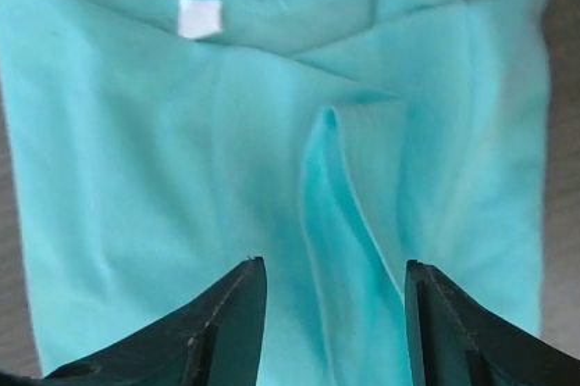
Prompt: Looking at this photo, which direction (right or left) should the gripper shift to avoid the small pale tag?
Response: right

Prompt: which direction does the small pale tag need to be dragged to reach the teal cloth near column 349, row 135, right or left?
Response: right

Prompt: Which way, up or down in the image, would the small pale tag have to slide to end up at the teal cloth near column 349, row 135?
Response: down

